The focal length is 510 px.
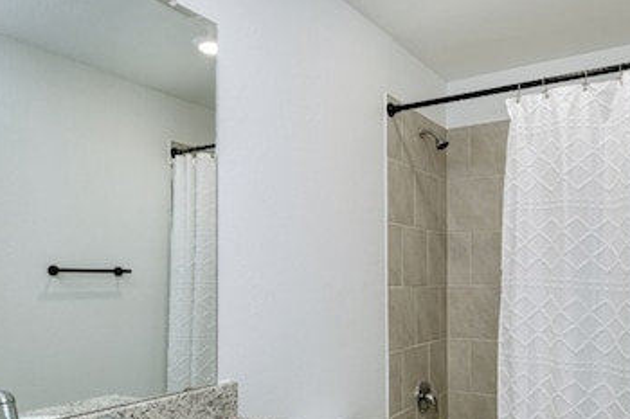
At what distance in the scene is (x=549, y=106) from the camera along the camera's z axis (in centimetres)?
194

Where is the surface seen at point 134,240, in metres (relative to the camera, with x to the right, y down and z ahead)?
(-0.45, 0.08, 1.33)

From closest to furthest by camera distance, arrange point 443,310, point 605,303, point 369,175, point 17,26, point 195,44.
point 17,26 < point 195,44 < point 605,303 < point 369,175 < point 443,310

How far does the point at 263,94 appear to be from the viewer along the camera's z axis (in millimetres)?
1656

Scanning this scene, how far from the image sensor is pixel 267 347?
1.57 m

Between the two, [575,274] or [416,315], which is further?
[416,315]

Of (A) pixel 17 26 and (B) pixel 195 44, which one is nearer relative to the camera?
(A) pixel 17 26

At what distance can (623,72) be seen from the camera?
181cm

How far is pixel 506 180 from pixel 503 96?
845 millimetres

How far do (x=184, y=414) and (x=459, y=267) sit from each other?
1829mm

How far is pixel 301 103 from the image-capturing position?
181 centimetres

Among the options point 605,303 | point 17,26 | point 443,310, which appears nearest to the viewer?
point 17,26

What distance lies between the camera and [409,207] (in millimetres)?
2416

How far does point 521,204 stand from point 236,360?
4.09ft

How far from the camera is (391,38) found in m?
2.37

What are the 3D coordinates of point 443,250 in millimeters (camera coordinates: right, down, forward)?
(718, 235, 2727)

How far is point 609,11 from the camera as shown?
6.74 ft

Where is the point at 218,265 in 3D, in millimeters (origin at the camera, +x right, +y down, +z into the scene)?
(-266, 164, 1451)

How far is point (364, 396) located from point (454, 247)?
1.10 metres

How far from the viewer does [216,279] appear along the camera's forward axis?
56.9 inches

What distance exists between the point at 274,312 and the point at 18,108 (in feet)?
2.80

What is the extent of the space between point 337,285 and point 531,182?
0.87m

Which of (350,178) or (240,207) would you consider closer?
(240,207)
